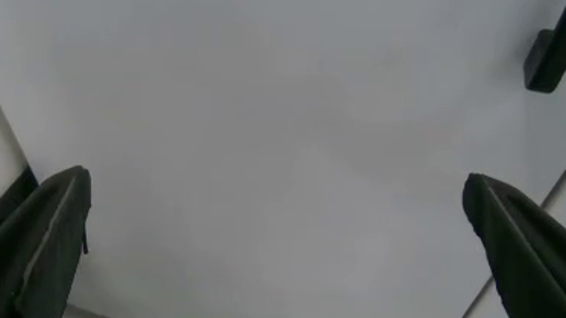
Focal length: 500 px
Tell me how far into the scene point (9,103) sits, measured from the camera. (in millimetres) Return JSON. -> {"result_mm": 379}
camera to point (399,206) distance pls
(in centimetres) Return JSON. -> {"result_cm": 33.5}
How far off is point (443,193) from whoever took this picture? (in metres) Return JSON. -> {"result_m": 0.316}
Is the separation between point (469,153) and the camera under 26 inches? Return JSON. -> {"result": true}
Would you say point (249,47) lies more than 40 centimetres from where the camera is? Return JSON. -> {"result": false}
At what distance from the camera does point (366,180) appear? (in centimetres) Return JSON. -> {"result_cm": 32.7}
